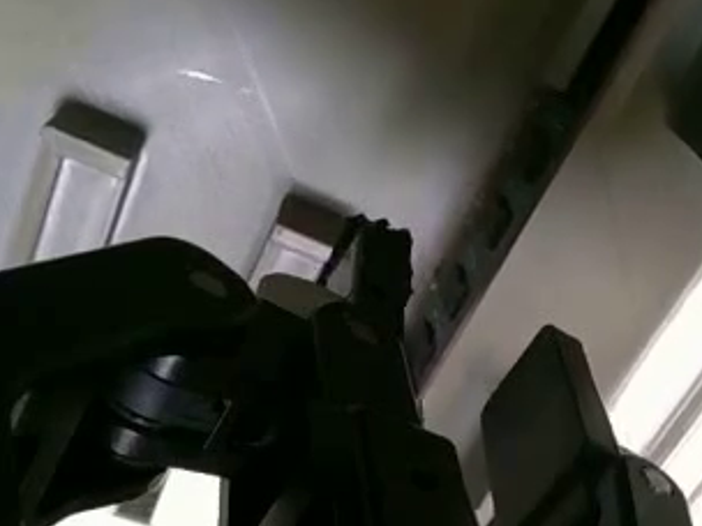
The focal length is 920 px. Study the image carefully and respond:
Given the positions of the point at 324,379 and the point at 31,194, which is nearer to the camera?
the point at 324,379

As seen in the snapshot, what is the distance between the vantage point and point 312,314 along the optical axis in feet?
0.39

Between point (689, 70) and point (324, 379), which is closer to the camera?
point (324, 379)

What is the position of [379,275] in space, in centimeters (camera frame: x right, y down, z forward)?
(0.4, 0.2, 13.3)

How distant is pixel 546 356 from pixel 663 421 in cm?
10.4

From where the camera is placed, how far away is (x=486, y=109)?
186mm

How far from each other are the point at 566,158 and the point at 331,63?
51 millimetres

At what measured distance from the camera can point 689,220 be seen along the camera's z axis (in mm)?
195

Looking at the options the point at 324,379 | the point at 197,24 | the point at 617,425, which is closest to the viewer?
the point at 324,379

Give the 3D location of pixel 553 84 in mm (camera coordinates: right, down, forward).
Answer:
(36, -31, 163)

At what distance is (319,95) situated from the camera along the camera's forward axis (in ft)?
0.61

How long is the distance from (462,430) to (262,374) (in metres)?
0.12

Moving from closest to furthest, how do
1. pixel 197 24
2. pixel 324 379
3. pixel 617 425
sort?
pixel 324 379
pixel 197 24
pixel 617 425

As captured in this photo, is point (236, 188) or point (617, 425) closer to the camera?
point (236, 188)

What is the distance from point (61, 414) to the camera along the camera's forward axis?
91mm

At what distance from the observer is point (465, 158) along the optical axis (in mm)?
191

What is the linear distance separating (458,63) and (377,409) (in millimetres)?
100

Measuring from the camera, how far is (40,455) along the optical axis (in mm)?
88

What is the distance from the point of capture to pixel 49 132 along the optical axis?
180 millimetres

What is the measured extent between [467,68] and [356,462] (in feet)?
0.37

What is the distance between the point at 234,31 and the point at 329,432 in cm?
10.8

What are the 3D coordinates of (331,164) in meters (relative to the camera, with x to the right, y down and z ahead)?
(-0.004, -0.020, 0.192)

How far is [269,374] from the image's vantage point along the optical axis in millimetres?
108
